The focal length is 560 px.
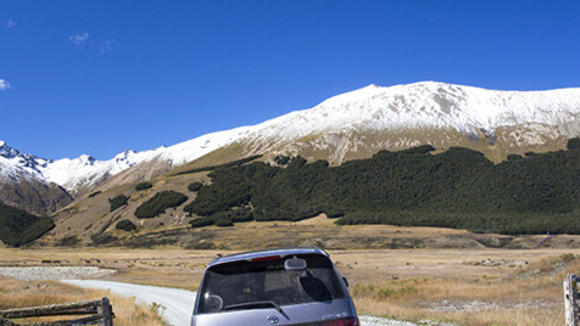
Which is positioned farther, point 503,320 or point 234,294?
point 503,320

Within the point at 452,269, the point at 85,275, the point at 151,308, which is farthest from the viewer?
the point at 85,275

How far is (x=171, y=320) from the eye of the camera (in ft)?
77.5

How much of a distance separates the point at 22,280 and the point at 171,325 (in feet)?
127

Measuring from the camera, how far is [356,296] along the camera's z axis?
3282 centimetres

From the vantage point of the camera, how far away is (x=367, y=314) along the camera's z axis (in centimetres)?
2330

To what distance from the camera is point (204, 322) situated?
7.80 meters

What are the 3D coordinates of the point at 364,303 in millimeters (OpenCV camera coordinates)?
(3270, 6346, 26899)

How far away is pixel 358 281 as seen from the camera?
40302 mm

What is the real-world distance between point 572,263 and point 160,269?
4619 cm

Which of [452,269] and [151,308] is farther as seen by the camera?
[452,269]

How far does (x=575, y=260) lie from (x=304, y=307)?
40175 millimetres

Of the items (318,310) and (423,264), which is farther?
(423,264)

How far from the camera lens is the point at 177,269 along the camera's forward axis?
70779 mm

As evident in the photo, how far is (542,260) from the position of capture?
41586 mm

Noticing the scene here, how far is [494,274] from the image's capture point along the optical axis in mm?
46126

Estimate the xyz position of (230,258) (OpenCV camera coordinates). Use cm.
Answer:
(-89, 138, 830)

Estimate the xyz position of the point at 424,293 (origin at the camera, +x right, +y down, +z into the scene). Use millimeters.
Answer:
(6935, 6831, 31452)

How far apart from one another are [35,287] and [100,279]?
15.9m

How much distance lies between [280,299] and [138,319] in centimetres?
1572

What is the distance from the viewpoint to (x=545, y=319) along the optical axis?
17.1m

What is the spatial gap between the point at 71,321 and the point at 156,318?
837cm

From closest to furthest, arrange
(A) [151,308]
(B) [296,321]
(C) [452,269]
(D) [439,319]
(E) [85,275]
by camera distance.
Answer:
(B) [296,321] → (D) [439,319] → (A) [151,308] → (C) [452,269] → (E) [85,275]
